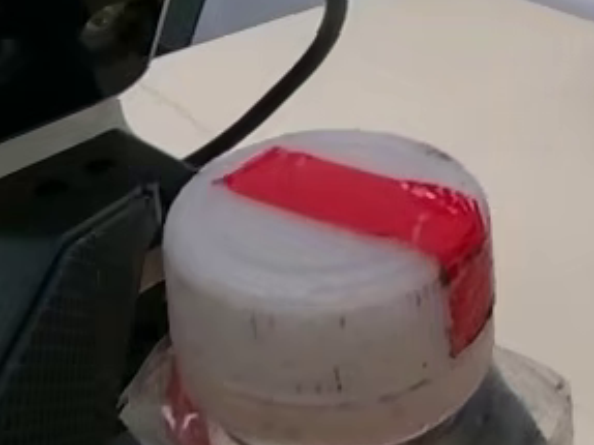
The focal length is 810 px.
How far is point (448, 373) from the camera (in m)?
0.088
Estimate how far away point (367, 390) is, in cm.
8.4
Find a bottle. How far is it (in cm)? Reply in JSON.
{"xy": [334, 406], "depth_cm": 8.5}
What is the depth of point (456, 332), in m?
0.087
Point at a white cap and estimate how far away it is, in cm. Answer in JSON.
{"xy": [330, 338], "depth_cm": 8.2}
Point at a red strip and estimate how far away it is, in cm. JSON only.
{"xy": [427, 216], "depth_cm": 9.0}
